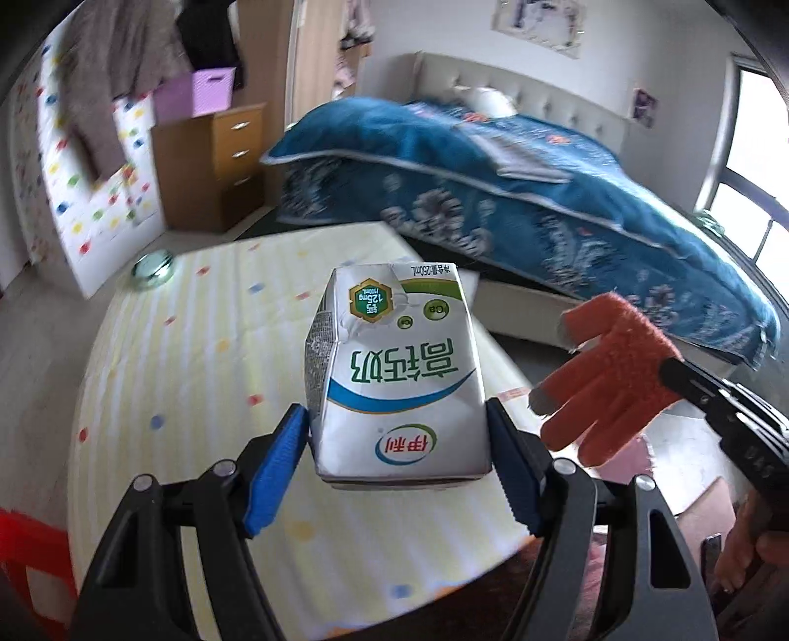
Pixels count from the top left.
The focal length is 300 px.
[request] Along the horizontal axis of the image, is the white milk carton located at (399,374) left or right of the small shiny green dish located at (154,266)?
[reply] right
[request] If someone dragged the glove to the small shiny green dish located at (154,266), would that drag bring the object closer to the camera or farther from it?
[reply] farther
[request] Left or right: in which direction does the wooden drawer chest need to move to be horizontally centred, with the camera kept still?
[reply] right
